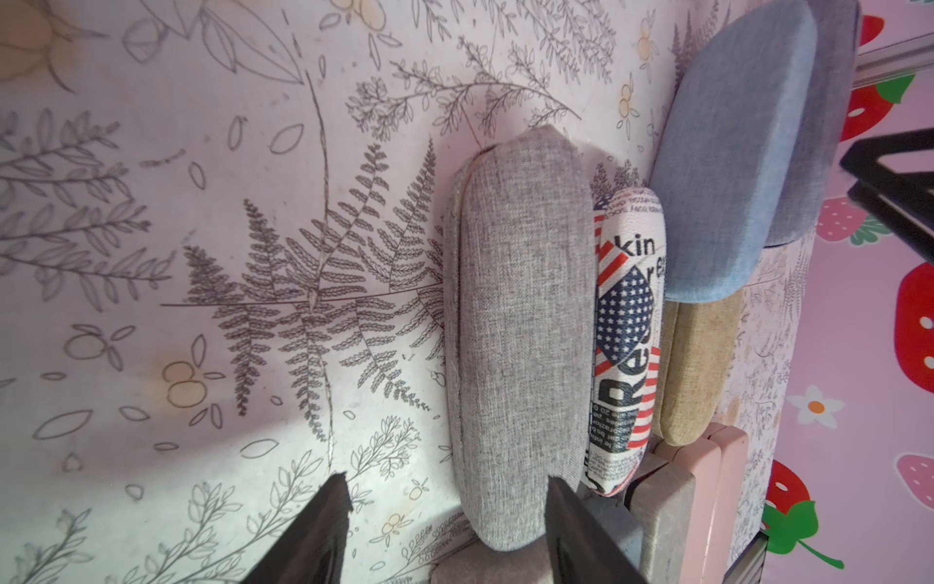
(1) Need depth of the grey case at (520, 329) from the camera.
(A) 8.2 in
(B) 4.8 in
Solution: B
(2) What's the sideways correction so the jaws line up with the grey case?
(A) left 1.0 in
(B) right 1.0 in
Solution: B
(3) Before grasping, in my camera's picture, do I need to go up or down to point straight at the grey case?
(A) down
(B) up
Solution: B
